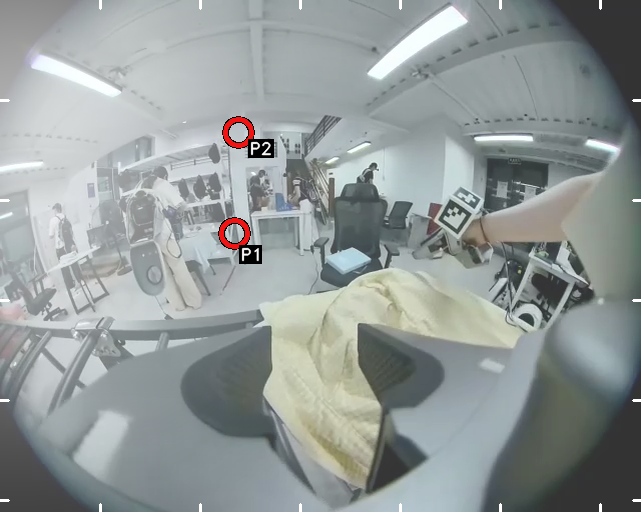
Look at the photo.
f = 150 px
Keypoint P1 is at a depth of 8.7 feet.
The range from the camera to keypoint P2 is 6.5 feet.
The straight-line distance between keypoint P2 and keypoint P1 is 6.0 feet.
